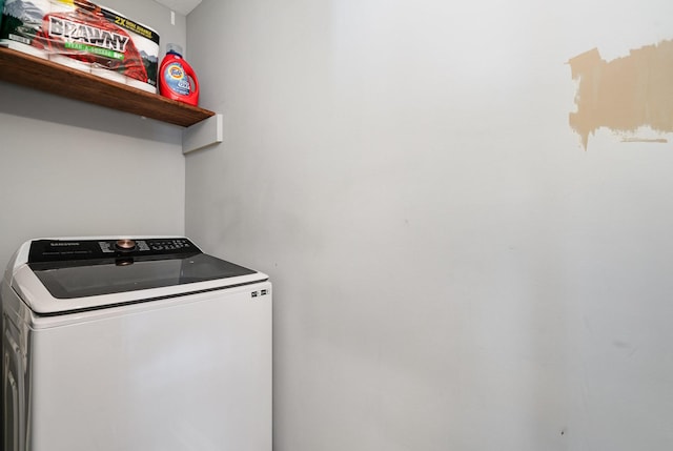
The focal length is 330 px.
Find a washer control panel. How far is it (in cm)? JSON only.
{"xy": [108, 248], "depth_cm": 102.0}
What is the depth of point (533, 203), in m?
0.626
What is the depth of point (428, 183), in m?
0.735
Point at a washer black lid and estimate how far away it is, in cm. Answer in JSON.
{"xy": [122, 265], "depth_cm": 93.1}
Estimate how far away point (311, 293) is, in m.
0.938
